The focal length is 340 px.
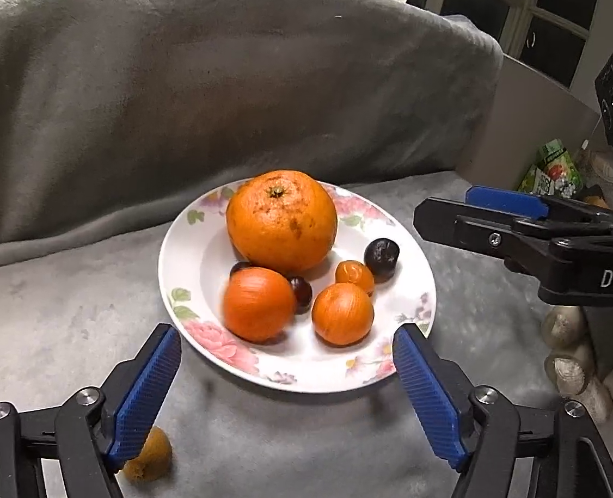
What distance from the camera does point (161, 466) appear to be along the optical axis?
0.387ft

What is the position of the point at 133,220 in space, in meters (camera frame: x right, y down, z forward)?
(-0.136, -0.022, 0.238)

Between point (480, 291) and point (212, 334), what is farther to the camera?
point (480, 291)

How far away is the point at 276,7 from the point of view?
0.184 m

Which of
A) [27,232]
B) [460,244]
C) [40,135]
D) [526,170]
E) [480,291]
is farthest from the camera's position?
[526,170]

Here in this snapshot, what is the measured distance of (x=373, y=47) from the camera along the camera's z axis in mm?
242

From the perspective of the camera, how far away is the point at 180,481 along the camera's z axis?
4.96 inches

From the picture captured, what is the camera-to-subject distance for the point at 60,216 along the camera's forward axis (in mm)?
203

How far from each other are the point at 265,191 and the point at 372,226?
97mm

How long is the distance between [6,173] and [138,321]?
0.480ft

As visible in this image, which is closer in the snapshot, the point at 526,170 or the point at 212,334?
the point at 212,334

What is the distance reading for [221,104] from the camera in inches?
8.44

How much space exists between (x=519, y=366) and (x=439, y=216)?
167 mm

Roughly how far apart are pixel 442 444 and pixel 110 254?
0.762 ft

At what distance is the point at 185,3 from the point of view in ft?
0.497

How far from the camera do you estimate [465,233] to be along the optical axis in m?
0.122

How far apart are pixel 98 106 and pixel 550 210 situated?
0.289 m

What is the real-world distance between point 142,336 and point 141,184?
0.378 feet

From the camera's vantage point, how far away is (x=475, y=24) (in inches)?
47.97

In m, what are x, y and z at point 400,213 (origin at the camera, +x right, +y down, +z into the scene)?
(0.093, -0.035, 0.320)

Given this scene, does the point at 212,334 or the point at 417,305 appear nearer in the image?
the point at 212,334

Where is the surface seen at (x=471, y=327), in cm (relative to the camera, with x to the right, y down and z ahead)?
(12.8, 6.1, 23.3)

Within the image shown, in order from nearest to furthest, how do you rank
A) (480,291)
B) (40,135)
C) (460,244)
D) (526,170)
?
1. (460,244)
2. (40,135)
3. (480,291)
4. (526,170)
